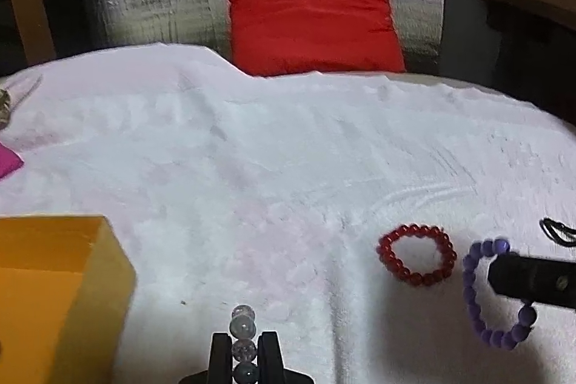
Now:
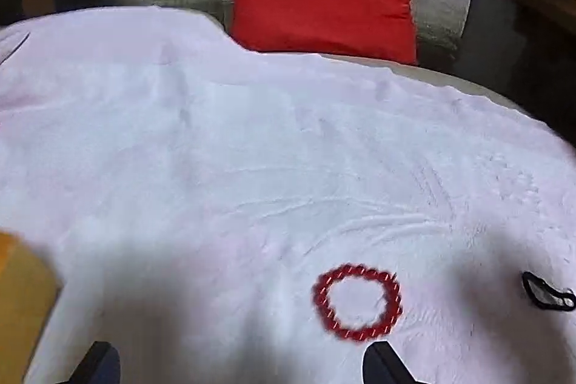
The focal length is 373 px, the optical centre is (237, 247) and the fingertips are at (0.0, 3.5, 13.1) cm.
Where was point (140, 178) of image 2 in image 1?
[189, 185]
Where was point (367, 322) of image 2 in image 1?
[431, 269]
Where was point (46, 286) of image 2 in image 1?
[129, 274]
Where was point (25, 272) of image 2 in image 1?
[109, 255]
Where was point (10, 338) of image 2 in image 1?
[98, 324]
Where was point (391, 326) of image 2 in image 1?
[451, 269]
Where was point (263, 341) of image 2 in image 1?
[347, 296]
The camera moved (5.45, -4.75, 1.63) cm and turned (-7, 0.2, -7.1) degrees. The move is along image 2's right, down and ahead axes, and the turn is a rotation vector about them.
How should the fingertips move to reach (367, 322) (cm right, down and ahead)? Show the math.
In image 1: (431, 269)
Lens distortion: large, but it has little effect on this depth
Corrected for the turn = (431, 269) rotated by (7, -0.2, 7.1) degrees = (427, 247)
Parallax in y = 247 - 322 = -75 px
Pixels from centre = 247 - 247 = 0 px
Depth = (focal length × move down - pixels from centre × move ahead) / parallax = (373 × (-4.75) - 0 × 1.63) / (-75) = (-1771.75 - 0) / (-75) = -1771.75 / (-75) = 23.6 cm
Right of the camera ≈ 8.7 cm
Down from the camera ≈ 5.0 cm
From the fingertips = (right, down, depth) - fingertips = (8.7, 5.0, 23.6) - (0.0, 3.5, 13.1) = (8.7, 1.5, 10.5) cm
If I closed now, would that point be between the fingertips? no
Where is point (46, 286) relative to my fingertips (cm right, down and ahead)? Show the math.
In image 1: (129, 274)
Lens distortion: too large to triangulate
Depth by eye ≈ 23.1 cm
Right of the camera ≈ -13.1 cm
Down from the camera ≈ 2.7 cm
From the fingertips = (right, down, depth) - fingertips = (-13.1, 2.7, 23.1) - (0.0, 3.5, 13.1) = (-13.1, -0.8, 10.0) cm
If I closed now, would that point be between the fingertips? no
